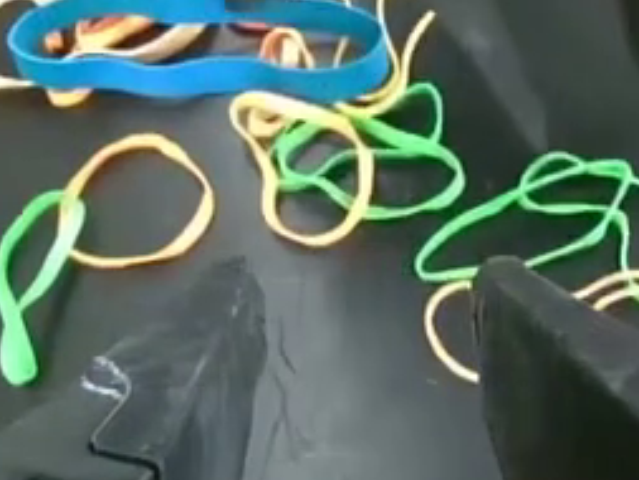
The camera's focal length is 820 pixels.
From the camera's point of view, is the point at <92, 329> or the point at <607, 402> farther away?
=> the point at <92, 329>
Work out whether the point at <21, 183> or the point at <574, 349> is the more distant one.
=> the point at <21, 183>
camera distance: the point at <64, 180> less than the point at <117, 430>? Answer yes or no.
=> no
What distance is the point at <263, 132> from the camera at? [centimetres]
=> 31.5 centimeters
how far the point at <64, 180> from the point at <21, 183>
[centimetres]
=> 1.9 centimeters
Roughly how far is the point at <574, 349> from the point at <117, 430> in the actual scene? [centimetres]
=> 4.2 centimeters
